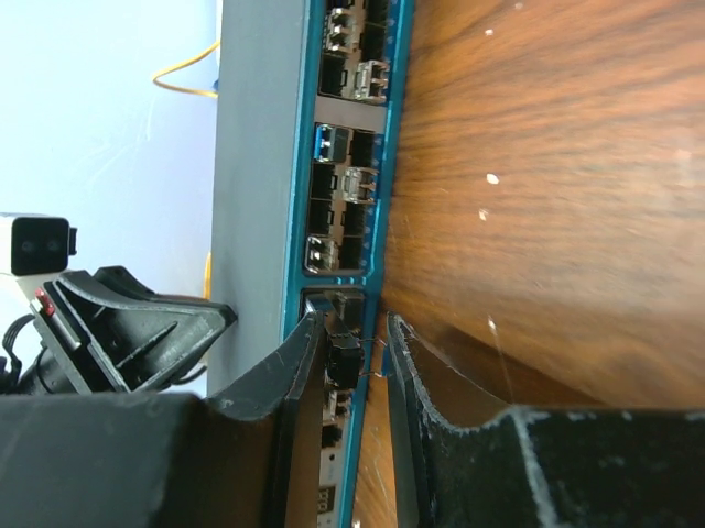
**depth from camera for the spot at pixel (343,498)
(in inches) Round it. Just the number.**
8

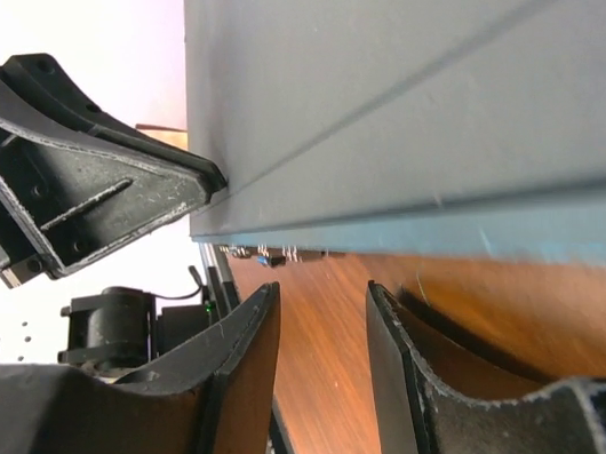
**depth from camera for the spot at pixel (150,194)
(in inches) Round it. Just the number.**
8

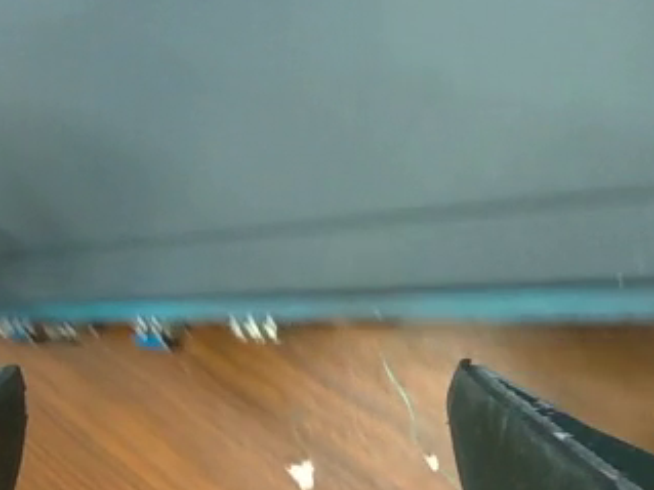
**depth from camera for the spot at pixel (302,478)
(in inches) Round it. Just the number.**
9

